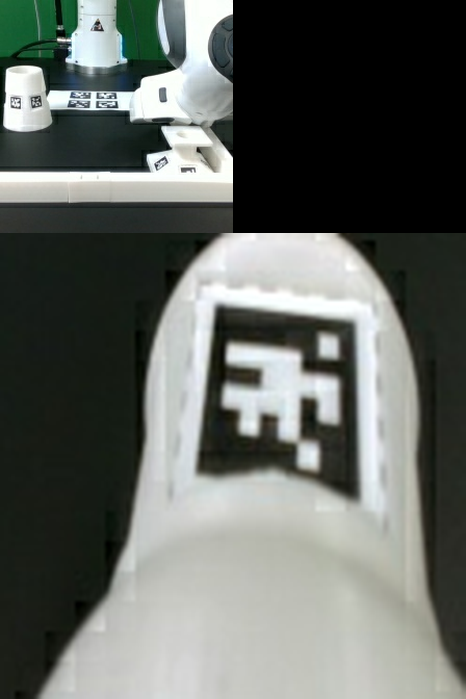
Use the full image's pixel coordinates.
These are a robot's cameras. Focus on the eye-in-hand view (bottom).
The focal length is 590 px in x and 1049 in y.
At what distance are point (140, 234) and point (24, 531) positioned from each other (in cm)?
5.5

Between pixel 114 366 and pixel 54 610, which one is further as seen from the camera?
pixel 114 366

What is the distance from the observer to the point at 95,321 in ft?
0.46

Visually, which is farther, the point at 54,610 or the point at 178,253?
the point at 178,253

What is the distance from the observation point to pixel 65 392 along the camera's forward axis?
131 millimetres

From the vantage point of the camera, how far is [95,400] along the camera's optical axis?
13.1 cm

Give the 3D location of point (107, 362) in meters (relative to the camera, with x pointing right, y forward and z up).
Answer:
(-0.029, 0.135, 0.013)

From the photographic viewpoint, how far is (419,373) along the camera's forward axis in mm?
142

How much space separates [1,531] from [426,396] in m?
0.10

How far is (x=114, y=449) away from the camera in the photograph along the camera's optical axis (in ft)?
0.42

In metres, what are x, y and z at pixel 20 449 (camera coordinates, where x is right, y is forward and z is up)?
(-0.045, 0.125, 0.002)

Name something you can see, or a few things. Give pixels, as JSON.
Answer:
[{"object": "white bulb", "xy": [245, 618]}]

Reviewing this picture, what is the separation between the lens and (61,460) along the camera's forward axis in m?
0.12

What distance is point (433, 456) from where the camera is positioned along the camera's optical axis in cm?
13.4

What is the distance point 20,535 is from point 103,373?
0.095 ft

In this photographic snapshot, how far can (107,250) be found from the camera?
0.484ft

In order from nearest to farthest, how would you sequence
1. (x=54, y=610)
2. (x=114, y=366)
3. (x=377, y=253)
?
(x=54, y=610) < (x=114, y=366) < (x=377, y=253)
